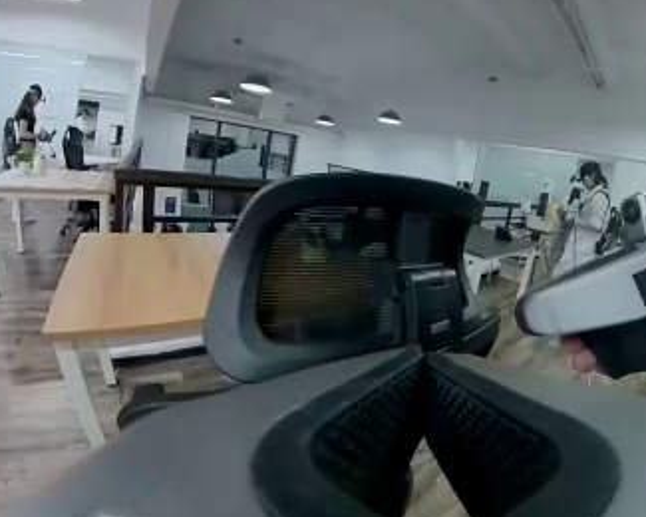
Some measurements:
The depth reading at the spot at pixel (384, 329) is 11 inches.
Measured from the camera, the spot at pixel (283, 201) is 10 inches away.
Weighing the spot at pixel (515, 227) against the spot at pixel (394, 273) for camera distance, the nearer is the spot at pixel (394, 273).
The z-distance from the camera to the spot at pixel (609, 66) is 98 inches.
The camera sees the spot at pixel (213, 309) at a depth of 11 inches.
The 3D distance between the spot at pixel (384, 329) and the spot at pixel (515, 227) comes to 173 inches.
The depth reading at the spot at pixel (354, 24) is 151 inches.
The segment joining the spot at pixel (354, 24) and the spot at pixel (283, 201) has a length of 198 inches.
